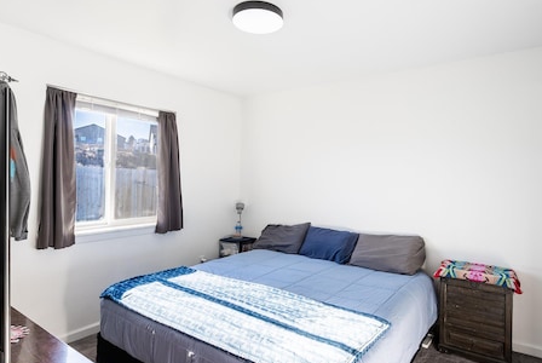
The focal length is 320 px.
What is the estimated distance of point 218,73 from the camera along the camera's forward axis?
3.54 meters

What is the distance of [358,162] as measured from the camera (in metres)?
3.50

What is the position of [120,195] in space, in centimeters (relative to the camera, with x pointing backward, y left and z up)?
(-336, 149, -15)

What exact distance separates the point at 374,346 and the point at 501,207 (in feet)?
6.27

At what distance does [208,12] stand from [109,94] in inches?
56.5

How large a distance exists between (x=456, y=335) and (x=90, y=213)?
134 inches

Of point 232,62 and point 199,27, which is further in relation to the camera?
point 232,62

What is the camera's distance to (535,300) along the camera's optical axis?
247cm

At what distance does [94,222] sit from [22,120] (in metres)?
1.03

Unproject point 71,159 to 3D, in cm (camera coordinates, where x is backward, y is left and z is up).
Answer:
(-291, 168, 18)

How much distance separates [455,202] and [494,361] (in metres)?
1.33

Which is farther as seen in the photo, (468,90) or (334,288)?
(468,90)

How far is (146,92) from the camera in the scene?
3.45 m

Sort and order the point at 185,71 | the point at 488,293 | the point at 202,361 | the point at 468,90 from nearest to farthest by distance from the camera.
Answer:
the point at 202,361, the point at 488,293, the point at 468,90, the point at 185,71

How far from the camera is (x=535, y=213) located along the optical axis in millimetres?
2511

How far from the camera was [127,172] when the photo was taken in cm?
342

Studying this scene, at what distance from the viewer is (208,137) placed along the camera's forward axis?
4.09 meters

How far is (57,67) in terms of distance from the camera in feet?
9.39

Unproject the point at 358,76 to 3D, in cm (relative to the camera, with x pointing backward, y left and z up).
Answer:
(-351, -95, 111)

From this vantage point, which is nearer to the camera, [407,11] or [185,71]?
[407,11]

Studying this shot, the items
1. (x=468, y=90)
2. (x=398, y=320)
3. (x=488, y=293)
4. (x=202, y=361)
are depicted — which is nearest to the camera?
(x=202, y=361)

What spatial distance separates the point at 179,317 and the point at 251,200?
8.57 feet

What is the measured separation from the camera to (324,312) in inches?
76.7
